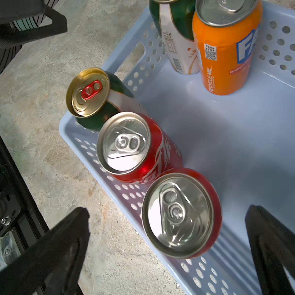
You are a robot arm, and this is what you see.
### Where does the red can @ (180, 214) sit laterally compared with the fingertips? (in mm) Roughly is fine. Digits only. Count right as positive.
11

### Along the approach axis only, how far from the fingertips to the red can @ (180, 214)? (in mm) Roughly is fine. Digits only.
27

